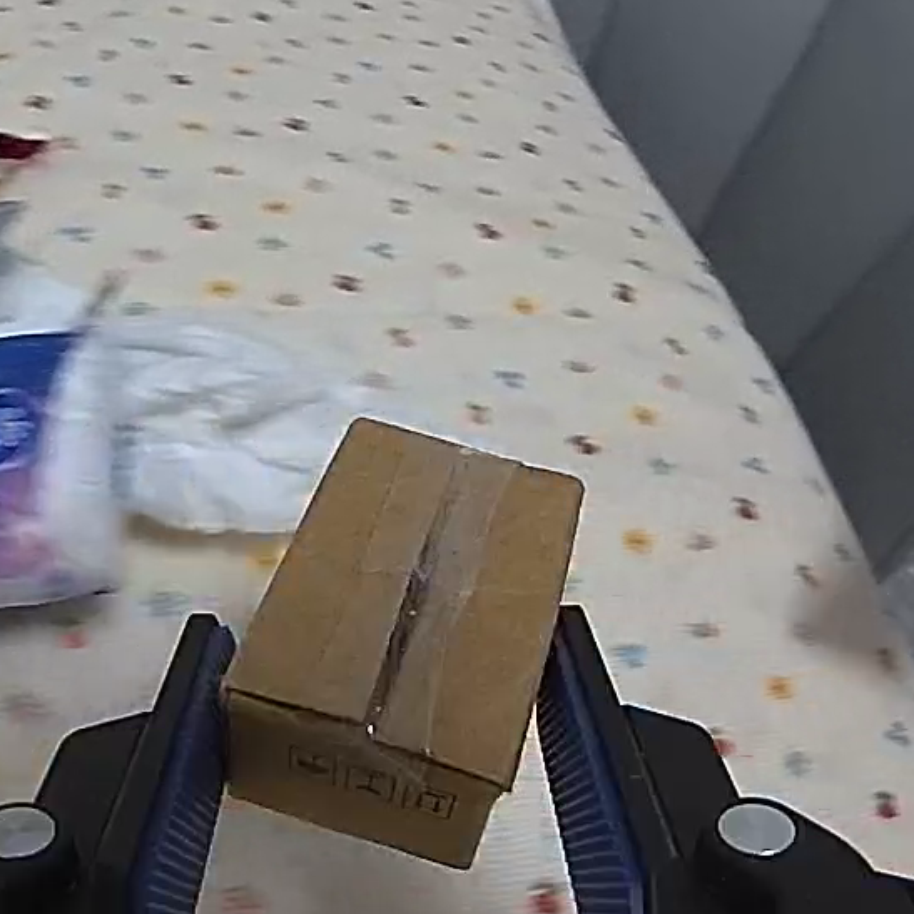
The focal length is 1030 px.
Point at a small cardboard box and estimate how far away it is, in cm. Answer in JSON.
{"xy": [383, 680], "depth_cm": 10.5}
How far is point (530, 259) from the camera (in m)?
0.317
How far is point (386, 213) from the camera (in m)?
0.316
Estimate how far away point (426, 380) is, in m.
0.266
